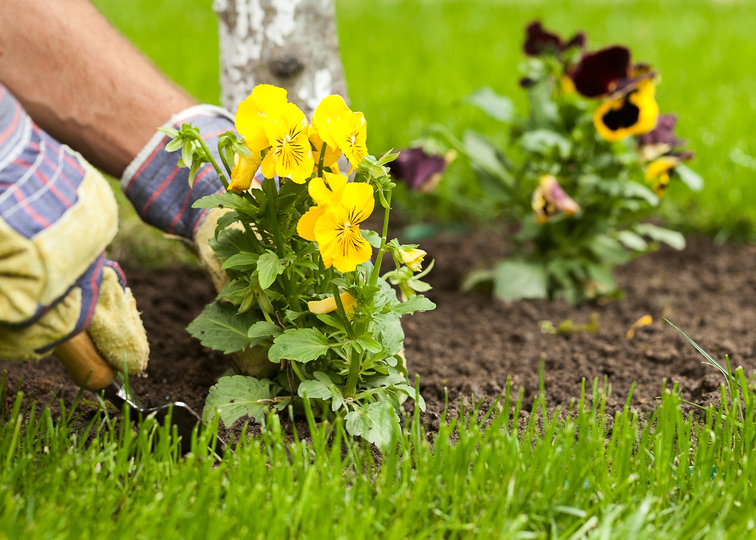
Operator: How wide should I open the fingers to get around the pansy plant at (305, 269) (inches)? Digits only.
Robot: 6.2
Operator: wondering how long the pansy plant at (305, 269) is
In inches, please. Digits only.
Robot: 9.0
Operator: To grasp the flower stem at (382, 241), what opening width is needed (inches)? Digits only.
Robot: 0.1
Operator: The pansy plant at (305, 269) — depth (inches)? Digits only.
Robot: 29.5
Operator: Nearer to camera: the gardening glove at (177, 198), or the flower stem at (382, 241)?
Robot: flower stem
